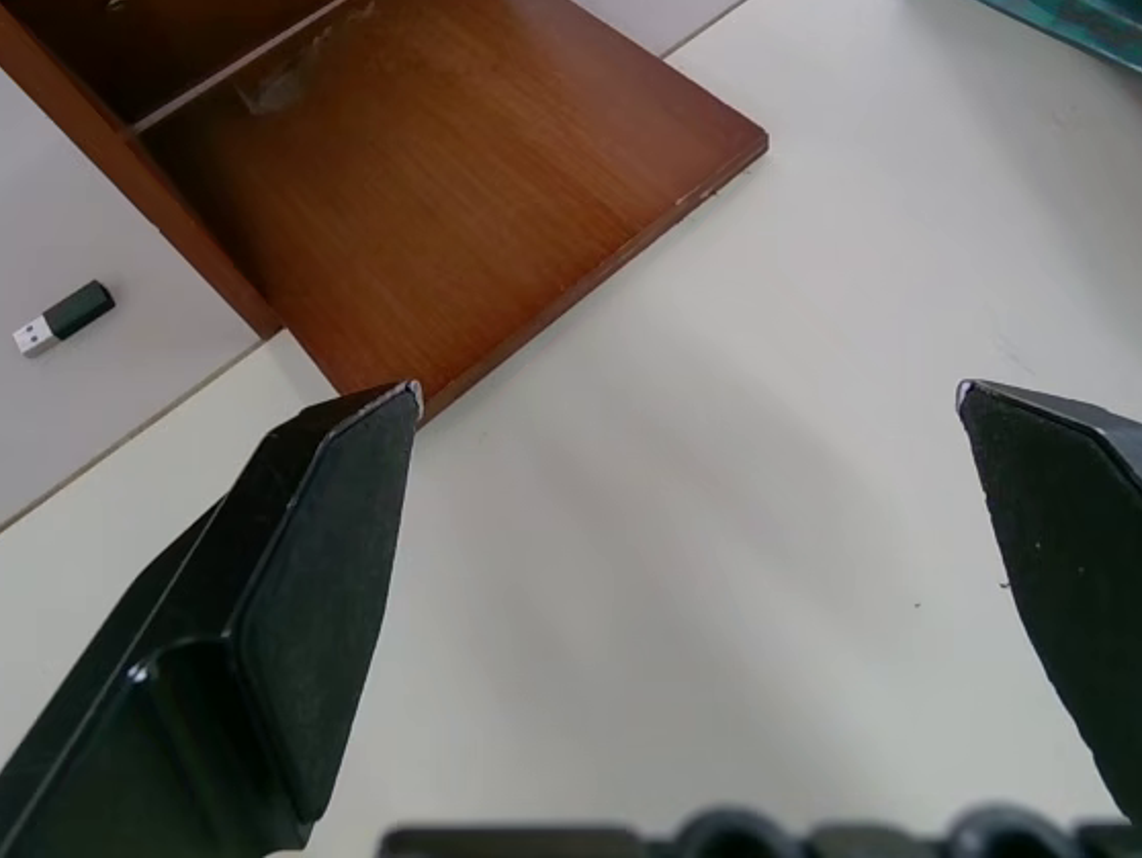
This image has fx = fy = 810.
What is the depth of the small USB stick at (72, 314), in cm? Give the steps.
Real size ≈ 3.8 cm
Opposite edges: (18, 350), (107, 291)
Size in the image = sqrt((107 - 18)^2 + (350 - 291)^2) = 107 px
Distance = focal length * real size / size in the image = 810 * 3.8 / 107 = 28.8 cm
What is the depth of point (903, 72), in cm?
29.7
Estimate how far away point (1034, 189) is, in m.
0.265
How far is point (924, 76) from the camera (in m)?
0.295
